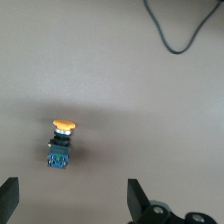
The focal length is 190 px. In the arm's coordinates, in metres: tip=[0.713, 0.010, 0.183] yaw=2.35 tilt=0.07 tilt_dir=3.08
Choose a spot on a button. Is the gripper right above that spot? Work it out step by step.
Button: at (61, 144)
Spot straight below the gripper: (75, 141)
Gap right in the picture ≈ -0.023 m
Gap up in the picture ≈ 0.001 m
Picture right, in the arm's axes = (cos(yaw), sin(yaw)) = (cos(2.35), sin(2.35)) = (-0.703, 0.711)
Picture up, in the arm's axes = (-sin(yaw), cos(yaw)) = (-0.711, -0.703)
Move = gap right × picture right + gap up × picture up = -0.023 × (-0.703, 0.711) + 0.001 × (-0.711, -0.703) = (0.015, -0.017) m
Goal = tip + move = (0.713, 0.010) + (0.015, -0.017) = (0.728, -0.007) m
Length of the move = √(0.015² + (-0.017)²) = 0.023 m
Lined up (within 0.02 m)? 0.023 ≥ 0.02, so no
